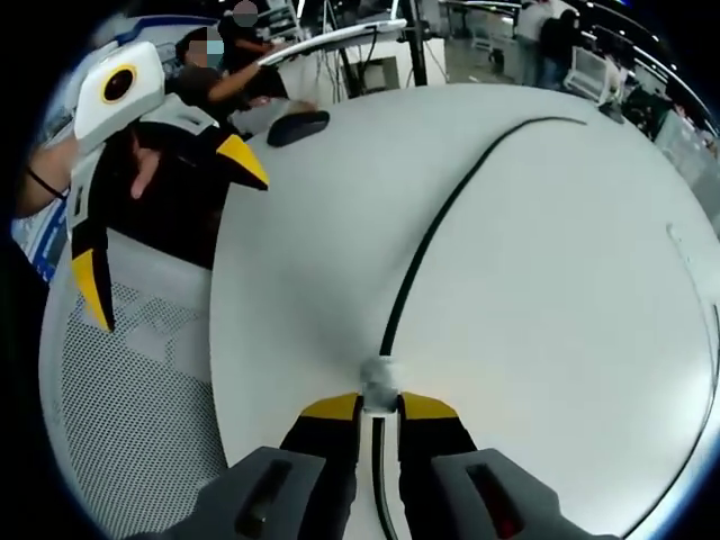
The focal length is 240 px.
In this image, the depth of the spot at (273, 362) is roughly 15.0 centimeters.
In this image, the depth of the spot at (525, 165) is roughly 19.9 centimeters.
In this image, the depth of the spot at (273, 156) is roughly 28.4 centimeters.
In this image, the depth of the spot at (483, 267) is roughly 15.6 centimeters.
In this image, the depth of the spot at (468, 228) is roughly 17.3 centimeters.
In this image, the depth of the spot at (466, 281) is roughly 15.3 centimeters.
